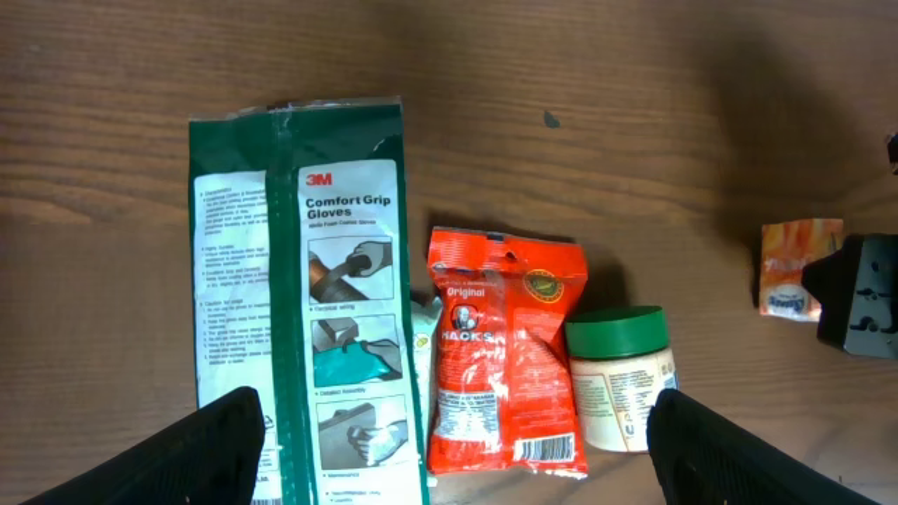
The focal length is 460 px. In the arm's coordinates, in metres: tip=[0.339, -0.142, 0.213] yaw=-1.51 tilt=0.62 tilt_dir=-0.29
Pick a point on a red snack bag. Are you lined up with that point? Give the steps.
Red snack bag: pixel (510, 279)
Where the gripper would land, going straight down: (379, 346)
Gap right in the picture: about 0.086 m
Gap up in the picture: about 0.041 m
Picture right, in the arm's axes = (cos(yaw), sin(yaw)) = (cos(-1.51), sin(-1.51)) = (0.061, -0.998)
Picture up, in the arm's axes = (-sin(yaw), cos(yaw)) = (0.998, 0.061)
Move = gap right * picture right + gap up * picture up = 0.086 * (0.061, -0.998) + 0.041 * (0.998, 0.061) = (0.046, -0.083) m
New position = tip + move = (0.339, -0.142) + (0.046, -0.083) = (0.385, -0.225) m
Length of the move = sqrt(0.046^2 + (-0.083)^2) = 0.095 m
Lined up (within 0.02 m)? 0.095 >= 0.02, so no
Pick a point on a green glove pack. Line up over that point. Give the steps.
Green glove pack: pixel (298, 167)
Where the gripper would land, going straight down: (379, 346)
Gap right in the picture: about -0.051 m
Gap up in the picture: about 0.107 m
Picture right, in the arm's axes = (cos(yaw), sin(yaw)) = (cos(-1.51), sin(-1.51)) = (0.061, -0.998)
Picture up, in the arm's axes = (-sin(yaw), cos(yaw)) = (0.998, 0.061)
Move = gap right * picture right + gap up * picture up = -0.051 * (0.061, -0.998) + 0.107 * (0.998, 0.061) = (0.104, 0.057) m
New position = tip + move = (0.339, -0.142) + (0.104, 0.057) = (0.443, -0.085) m
Length of the move = sqrt(0.104^2 + 0.057^2) = 0.119 m
Lined up before moving (within 0.02 m)? 0.119 >= 0.02, so no
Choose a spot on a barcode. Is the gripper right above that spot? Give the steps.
Barcode: pixel (553, 448)
Where the gripper would land, going straight down: (379, 346)
Gap right in the picture: about 0.116 m
Gap up in the picture: about -0.068 m
Picture right, in the arm's axes = (cos(yaw), sin(yaw)) = (cos(-1.51), sin(-1.51)) = (0.061, -0.998)
Picture up, in the arm's axes = (-sin(yaw), cos(yaw)) = (0.998, 0.061)
Move = gap right * picture right + gap up * picture up = 0.116 * (0.061, -0.998) + (-0.068) * (0.998, 0.061) = (-0.061, -0.120) m
New position = tip + move = (0.339, -0.142) + (-0.061, -0.120) = (0.278, -0.262) m
Length of the move = sqrt((-0.061)^2 + (-0.120)^2) = 0.135 m
Lined up (within 0.02 m)? 0.135 >= 0.02, so no
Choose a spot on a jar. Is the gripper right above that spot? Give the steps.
Jar: pixel (619, 341)
Where the gripper would land, going straight down: (379, 346)
Gap right in the picture: about 0.145 m
Gap up in the picture: about 0.002 m
Picture right, in the arm's axes = (cos(yaw), sin(yaw)) = (cos(-1.51), sin(-1.51)) = (0.061, -0.998)
Picture up, in the arm's axes = (-sin(yaw), cos(yaw)) = (0.998, 0.061)
Move = gap right * picture right + gap up * picture up = 0.145 * (0.061, -0.998) + 0.002 * (0.998, 0.061) = (0.011, -0.145) m
New position = tip + move = (0.339, -0.142) + (0.011, -0.145) = (0.350, -0.287) m
Length of the move = sqrt(0.011^2 + (-0.145)^2) = 0.145 m
Lined up (within 0.02 m)? 0.145 >= 0.02, so no
